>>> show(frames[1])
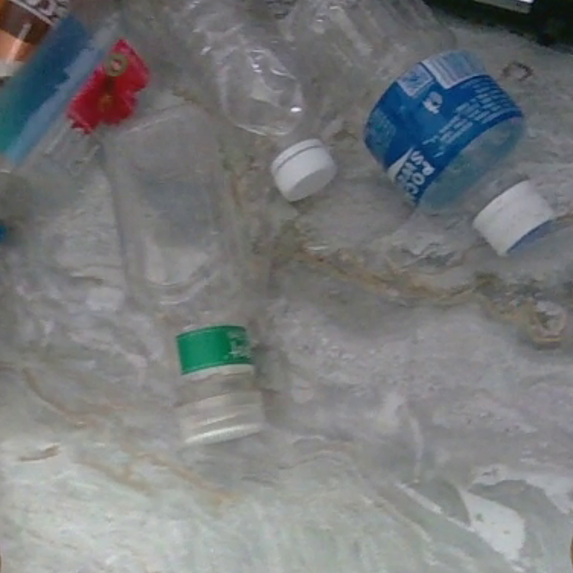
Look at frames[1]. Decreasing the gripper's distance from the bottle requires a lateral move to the right.
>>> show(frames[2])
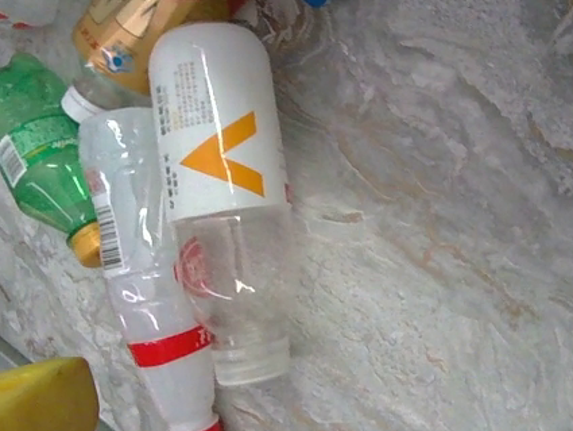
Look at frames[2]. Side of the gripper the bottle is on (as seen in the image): left
